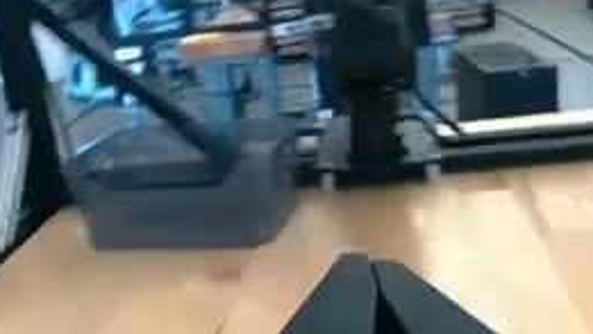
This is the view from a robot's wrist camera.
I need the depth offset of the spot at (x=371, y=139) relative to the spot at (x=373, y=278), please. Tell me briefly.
The difference in camera distance, the spot at (x=371, y=139) minus the spot at (x=373, y=278), is 65.8 centimetres.
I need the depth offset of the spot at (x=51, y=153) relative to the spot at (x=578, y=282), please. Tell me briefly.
The difference in camera distance, the spot at (x=51, y=153) minus the spot at (x=578, y=282), is 27.2 centimetres.
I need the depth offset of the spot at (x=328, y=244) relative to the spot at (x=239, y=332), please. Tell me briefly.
The difference in camera distance, the spot at (x=328, y=244) minus the spot at (x=239, y=332), is 12.3 centimetres.
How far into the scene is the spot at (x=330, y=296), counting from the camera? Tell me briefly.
The distance between the lens and the spot at (x=330, y=296) is 8.9 centimetres.
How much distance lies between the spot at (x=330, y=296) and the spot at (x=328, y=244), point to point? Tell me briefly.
Going straight from the spot at (x=330, y=296) to the spot at (x=328, y=244) covers 53.5 centimetres.
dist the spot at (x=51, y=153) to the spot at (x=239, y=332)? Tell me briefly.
The Euclidean distance from the spot at (x=51, y=153) to the spot at (x=239, y=332) measures 37.7 centimetres.
